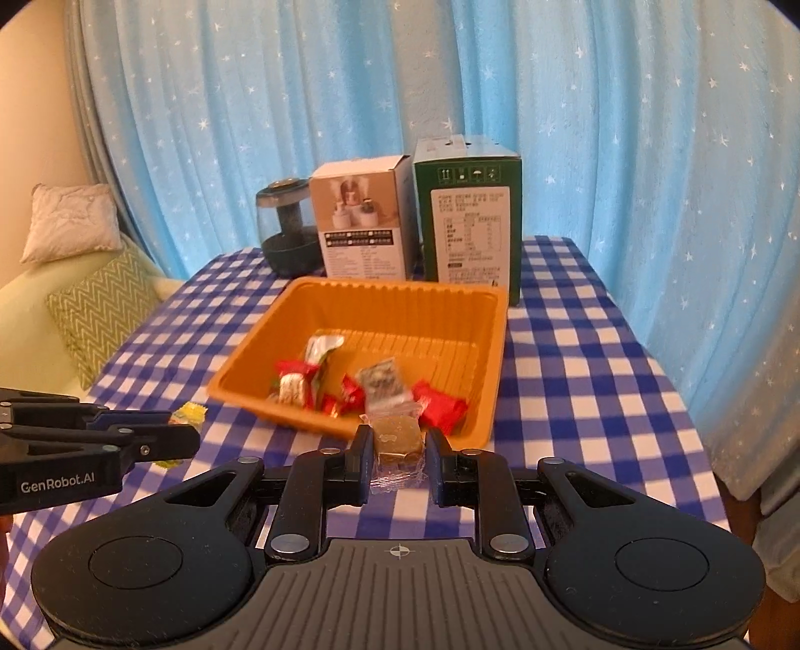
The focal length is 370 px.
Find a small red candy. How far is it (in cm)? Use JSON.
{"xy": [443, 411], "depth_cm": 33.9}
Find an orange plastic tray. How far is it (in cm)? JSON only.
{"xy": [443, 335], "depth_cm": 44.7}
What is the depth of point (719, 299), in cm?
58.9
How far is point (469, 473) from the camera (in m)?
0.092
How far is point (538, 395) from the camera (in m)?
0.371
